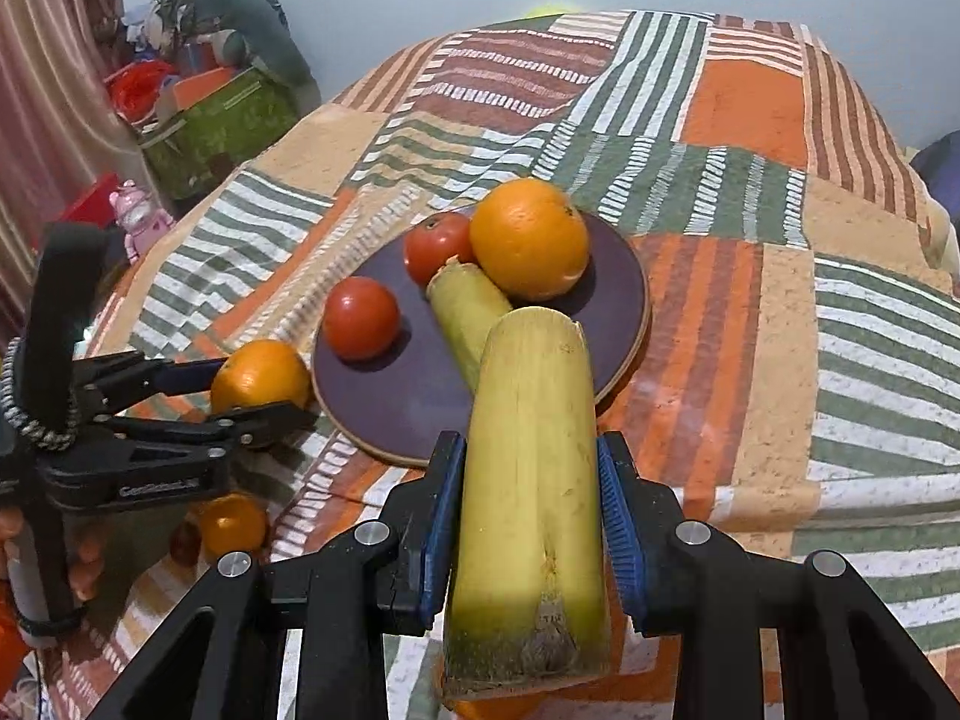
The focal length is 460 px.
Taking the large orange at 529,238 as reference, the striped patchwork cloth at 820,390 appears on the right side in the photo.
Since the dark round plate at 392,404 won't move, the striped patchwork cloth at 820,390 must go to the left in the image to meet it.
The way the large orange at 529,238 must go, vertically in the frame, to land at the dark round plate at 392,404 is down.
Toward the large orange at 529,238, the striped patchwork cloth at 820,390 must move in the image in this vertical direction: up.
